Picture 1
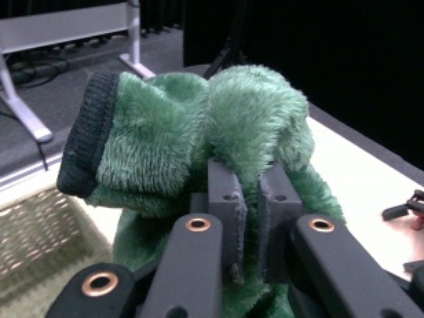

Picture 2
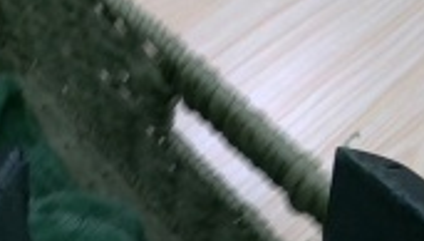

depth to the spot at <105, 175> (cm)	26.0
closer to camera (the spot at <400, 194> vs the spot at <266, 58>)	spot at <400, 194>
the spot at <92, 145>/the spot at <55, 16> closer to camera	spot at <55, 16>
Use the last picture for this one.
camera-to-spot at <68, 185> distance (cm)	25.1
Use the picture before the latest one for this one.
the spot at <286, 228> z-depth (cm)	8.0
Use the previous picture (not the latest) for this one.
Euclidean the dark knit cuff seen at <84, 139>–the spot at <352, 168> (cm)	59.4
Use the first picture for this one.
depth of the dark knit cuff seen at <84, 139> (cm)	10.3
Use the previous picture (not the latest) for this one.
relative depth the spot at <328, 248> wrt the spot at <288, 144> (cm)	-4.0
